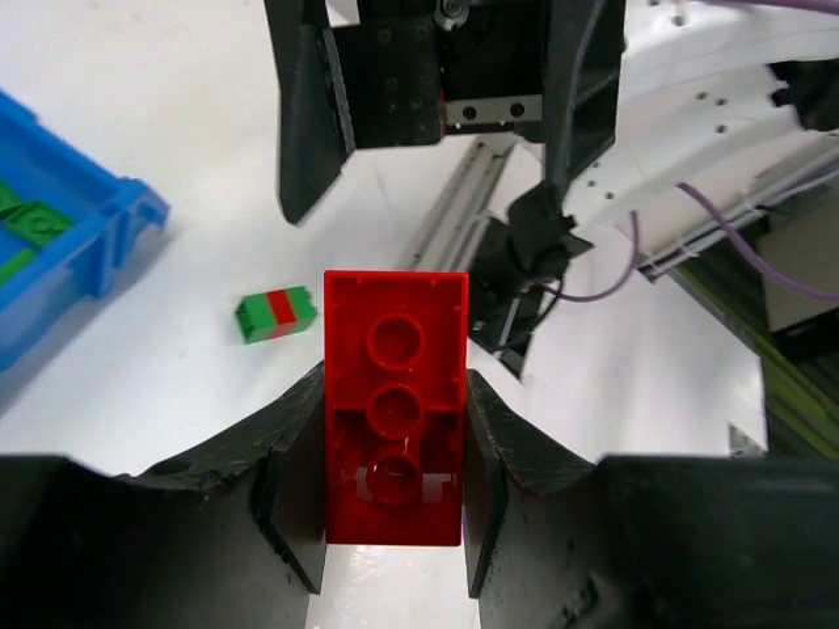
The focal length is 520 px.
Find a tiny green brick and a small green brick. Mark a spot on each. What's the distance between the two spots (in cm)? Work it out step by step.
Tiny green brick: pixel (298, 295), depth ≈ 45.1 cm
Small green brick: pixel (254, 315), depth ≈ 42.1 cm
Difference across the image ≈ 3.3 cm
Depth difference = 45.1 - 42.1 = 3.0 cm
Distance = √(difference across the image² + depth difference²) = √(3.3² + 3.0²) = 4.5 cm
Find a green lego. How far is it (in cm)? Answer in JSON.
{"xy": [33, 222], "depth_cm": 38.0}
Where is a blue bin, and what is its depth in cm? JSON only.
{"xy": [109, 209], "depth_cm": 31.5}
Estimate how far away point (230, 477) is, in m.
0.067
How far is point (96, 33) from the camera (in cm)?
49.8
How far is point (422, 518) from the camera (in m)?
0.124
